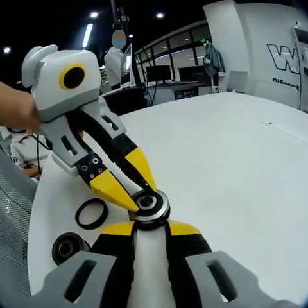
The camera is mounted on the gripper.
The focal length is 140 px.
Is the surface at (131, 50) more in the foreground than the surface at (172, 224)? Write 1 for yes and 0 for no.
0
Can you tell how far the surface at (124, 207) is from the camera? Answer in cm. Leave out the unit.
11.2
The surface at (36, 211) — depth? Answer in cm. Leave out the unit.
14.2
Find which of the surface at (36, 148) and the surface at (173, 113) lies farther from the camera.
surface at (36, 148)
